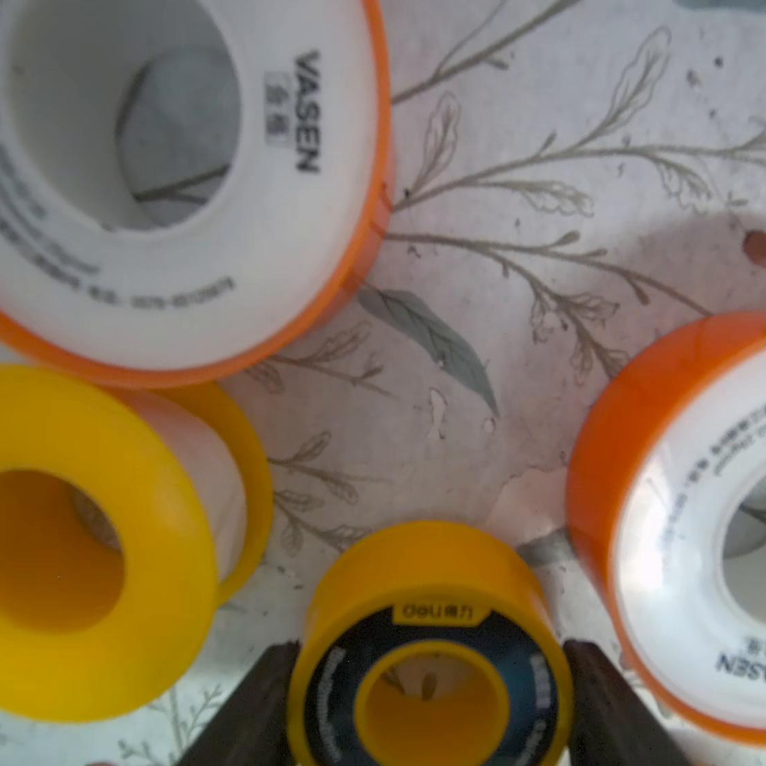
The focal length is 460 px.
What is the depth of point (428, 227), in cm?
8.5
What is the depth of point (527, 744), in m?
0.082
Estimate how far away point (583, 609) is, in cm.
10.1
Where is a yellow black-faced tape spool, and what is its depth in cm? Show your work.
Position in the image: (431, 592)
Opposite edges: (294, 670), (568, 672)
Apparent size = sqrt((568 - 294)^2 + (672 - 670)^2) = 274 px
Physical size: about 4.6 cm
Depth = focal length * physical size / apparent size = 460 * 4.6 / 274 = 7.7 cm
